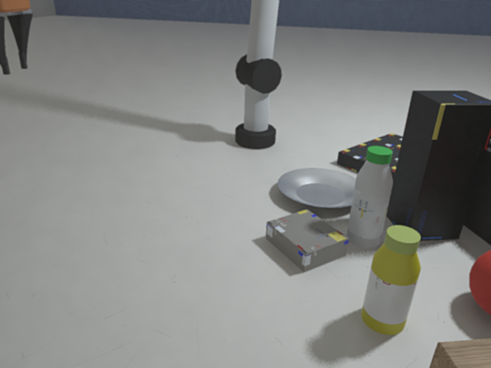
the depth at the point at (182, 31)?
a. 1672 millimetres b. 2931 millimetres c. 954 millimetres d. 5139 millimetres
b.
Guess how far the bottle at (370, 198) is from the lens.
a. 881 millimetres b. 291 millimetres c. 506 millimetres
c.
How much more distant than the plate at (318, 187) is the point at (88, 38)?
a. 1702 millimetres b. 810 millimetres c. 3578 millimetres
a.
